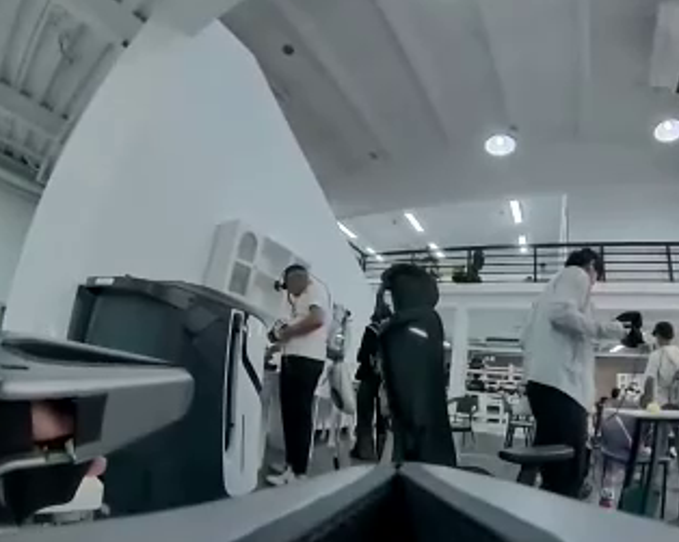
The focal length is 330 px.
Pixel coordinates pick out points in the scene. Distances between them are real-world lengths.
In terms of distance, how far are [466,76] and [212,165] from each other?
193.98 inches

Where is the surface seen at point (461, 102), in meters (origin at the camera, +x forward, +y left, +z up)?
(5.658, -2.236, 3.298)

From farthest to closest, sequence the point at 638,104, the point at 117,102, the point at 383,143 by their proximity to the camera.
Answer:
1. the point at 383,143
2. the point at 638,104
3. the point at 117,102

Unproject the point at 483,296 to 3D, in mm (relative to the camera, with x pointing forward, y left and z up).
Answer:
(5626, -2647, -461)

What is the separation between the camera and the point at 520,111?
17.321ft

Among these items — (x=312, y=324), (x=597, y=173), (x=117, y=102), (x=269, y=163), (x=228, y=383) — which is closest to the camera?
(x=228, y=383)

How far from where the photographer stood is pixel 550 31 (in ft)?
12.47

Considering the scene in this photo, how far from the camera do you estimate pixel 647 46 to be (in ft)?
10.34

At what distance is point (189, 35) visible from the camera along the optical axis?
1.54m

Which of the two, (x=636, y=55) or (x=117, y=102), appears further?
(x=636, y=55)

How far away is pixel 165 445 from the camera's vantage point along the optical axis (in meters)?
0.95

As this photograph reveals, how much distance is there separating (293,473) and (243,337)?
4.204ft

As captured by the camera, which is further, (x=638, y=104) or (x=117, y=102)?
(x=638, y=104)

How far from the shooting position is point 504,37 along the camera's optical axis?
13.761 feet

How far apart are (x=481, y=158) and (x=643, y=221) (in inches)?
137.95

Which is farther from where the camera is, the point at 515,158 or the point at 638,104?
the point at 515,158

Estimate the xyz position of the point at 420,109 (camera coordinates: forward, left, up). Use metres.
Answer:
(6.029, -1.513, 3.246)

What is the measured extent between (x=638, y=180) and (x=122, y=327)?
301.00 inches

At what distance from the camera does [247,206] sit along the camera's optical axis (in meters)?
2.93

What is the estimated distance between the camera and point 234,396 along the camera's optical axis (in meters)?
1.19

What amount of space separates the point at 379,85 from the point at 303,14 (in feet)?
6.11

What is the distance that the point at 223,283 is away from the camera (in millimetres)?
2470

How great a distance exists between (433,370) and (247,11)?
6010 millimetres
